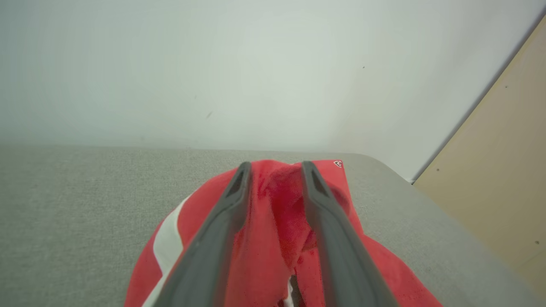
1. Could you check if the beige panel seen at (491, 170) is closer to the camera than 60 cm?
No.
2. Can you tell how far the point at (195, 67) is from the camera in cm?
39.4 cm.
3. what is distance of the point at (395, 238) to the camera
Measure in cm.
30.1 cm.
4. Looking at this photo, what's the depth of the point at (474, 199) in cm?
90.6 cm.
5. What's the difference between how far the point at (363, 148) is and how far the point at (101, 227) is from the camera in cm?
62.5 cm.
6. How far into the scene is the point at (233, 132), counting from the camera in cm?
51.2 cm.
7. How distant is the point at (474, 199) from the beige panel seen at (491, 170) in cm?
14.7 cm.
